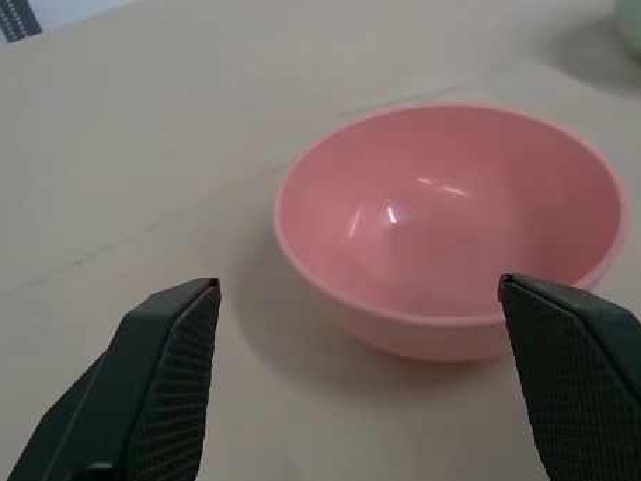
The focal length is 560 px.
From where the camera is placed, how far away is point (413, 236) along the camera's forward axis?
0.268 metres

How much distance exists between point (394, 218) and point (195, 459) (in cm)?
20.3

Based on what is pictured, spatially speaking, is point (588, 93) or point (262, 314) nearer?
point (262, 314)

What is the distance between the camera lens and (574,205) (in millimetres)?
234

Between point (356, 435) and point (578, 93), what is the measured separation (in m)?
0.279

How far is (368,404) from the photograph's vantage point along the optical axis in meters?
0.213

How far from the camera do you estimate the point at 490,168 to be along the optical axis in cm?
26.8

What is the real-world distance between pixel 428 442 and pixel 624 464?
5.55 inches

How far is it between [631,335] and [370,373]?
16.0cm

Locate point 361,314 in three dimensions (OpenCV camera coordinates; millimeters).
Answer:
(14, 25, 187)

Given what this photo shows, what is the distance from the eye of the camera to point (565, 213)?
0.237 meters

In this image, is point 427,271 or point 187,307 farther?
point 427,271

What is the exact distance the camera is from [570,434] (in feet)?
0.253

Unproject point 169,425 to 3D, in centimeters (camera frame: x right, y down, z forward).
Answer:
(-1.9, 2.4, 7.0)

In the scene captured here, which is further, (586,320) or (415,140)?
(415,140)

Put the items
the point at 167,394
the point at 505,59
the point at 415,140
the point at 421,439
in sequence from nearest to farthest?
the point at 167,394 < the point at 421,439 < the point at 415,140 < the point at 505,59

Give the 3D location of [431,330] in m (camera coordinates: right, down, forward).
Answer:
(0.035, 0.029, 0.176)

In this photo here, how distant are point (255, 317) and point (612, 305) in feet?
0.632

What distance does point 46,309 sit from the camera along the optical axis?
28.0 centimetres

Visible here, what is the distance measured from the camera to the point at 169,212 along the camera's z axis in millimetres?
327

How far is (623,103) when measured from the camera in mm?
349

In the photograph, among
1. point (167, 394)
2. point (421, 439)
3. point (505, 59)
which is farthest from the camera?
point (505, 59)

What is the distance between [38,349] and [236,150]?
174mm
